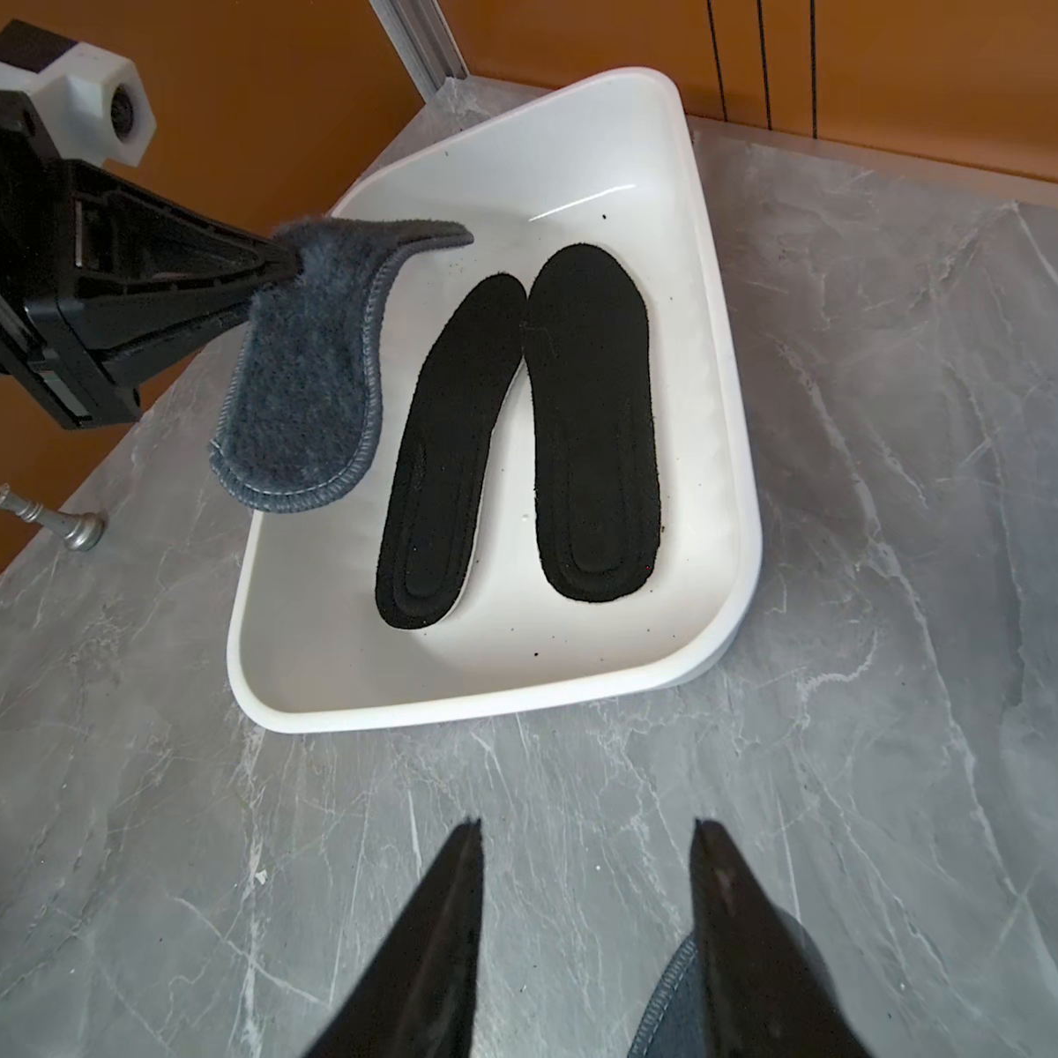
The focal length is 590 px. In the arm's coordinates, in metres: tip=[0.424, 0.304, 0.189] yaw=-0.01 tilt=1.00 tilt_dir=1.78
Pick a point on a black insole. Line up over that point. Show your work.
Black insole: pixel (472, 365)
Spot straight below the gripper: (729, 863)
Offset right in the picture ≈ -0.132 m
Offset up in the picture ≈ 0.263 m
Picture right, in the arm's axes = (cos(yaw), sin(yaw)) = (cos(-0.01), sin(-0.01)) = (1.000, -0.010)
Picture up, in the arm's axes = (-sin(yaw), cos(yaw)) = (0.010, 1.000)
Move = offset right × picture right + offset up × picture up = -0.132 × (1.000, -0.010) + 0.263 × (0.010, 1.000) = (-0.129, 0.264) m
Goal = tip + move = (0.424, 0.304) + (-0.129, 0.264) = (0.295, 0.568) m
Length of the move = √((-0.129)² + 0.264²) = 0.294 m
Lined up before moving (within 0.02 m)? 0.294 ≥ 0.02, so no
